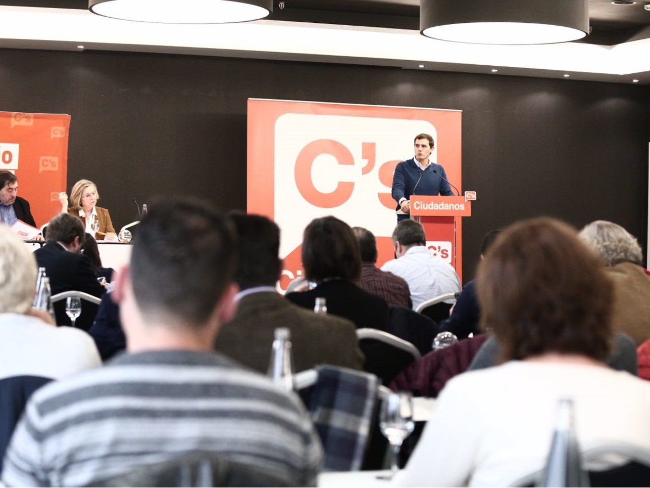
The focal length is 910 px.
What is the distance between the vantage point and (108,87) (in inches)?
420

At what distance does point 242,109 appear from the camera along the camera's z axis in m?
11.2

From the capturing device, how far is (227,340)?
101 inches

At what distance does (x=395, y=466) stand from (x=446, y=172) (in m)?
9.55

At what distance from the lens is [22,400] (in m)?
2.21

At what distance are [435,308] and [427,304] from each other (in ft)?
0.99

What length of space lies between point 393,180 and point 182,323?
8.87 meters

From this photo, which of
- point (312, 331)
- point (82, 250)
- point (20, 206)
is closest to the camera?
point (312, 331)

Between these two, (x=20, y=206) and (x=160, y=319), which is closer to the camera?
(x=160, y=319)

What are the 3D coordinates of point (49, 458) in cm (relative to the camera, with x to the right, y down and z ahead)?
(-41, 32, 134)

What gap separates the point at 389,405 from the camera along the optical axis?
209 centimetres

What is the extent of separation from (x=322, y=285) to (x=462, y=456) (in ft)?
6.54

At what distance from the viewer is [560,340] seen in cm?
174

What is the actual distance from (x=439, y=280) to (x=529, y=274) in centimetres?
432

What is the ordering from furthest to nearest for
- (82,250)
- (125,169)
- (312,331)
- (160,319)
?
(125,169)
(82,250)
(312,331)
(160,319)

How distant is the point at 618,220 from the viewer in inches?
522

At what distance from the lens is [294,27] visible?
10649 millimetres

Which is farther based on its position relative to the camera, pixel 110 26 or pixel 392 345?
pixel 110 26

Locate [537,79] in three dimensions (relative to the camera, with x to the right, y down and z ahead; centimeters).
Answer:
(295, -228, 1261)

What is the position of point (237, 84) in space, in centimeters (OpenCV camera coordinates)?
(-108, -196, 1114)

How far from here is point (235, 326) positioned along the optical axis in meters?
2.59

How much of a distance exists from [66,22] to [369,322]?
7414mm

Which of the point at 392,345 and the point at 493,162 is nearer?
the point at 392,345
